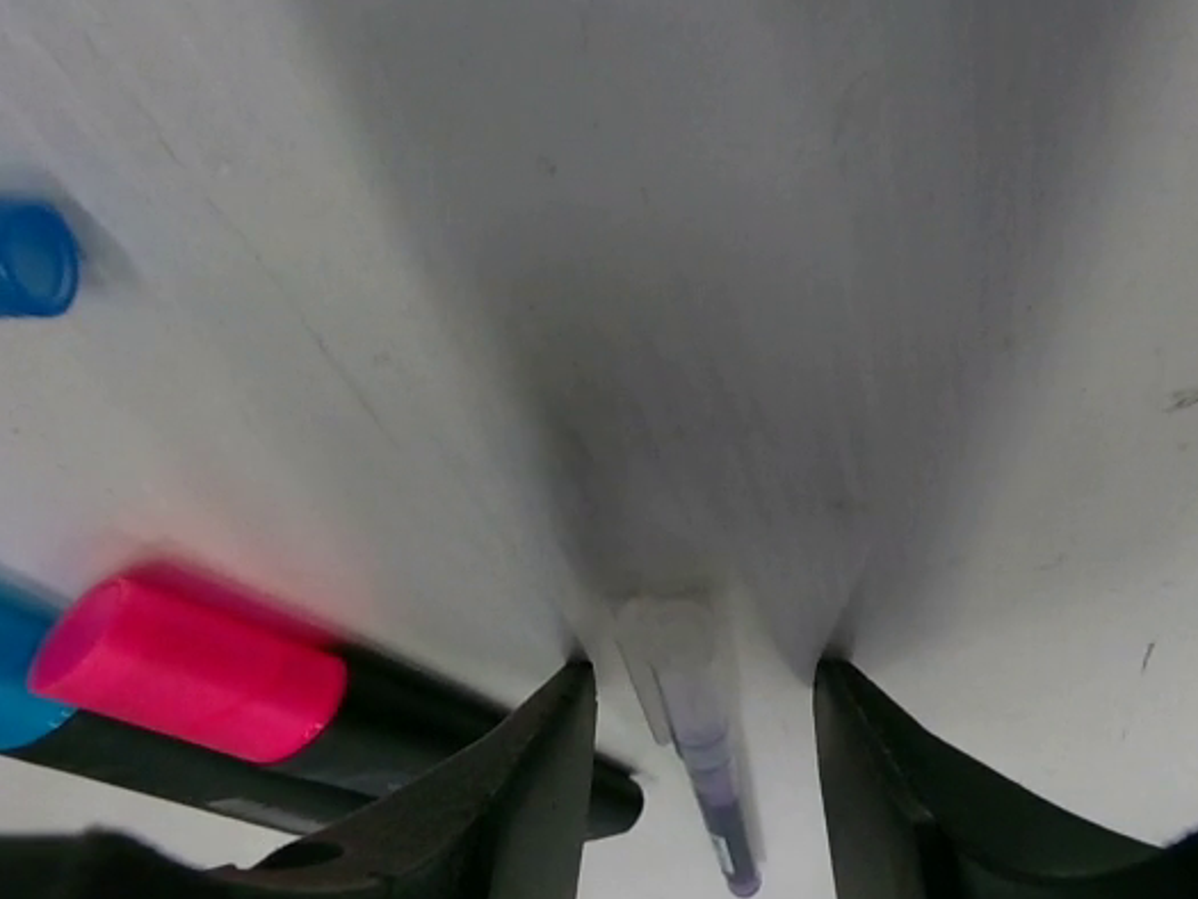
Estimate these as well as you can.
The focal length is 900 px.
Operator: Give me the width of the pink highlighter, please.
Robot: 20 mm
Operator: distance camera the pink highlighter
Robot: 116 mm
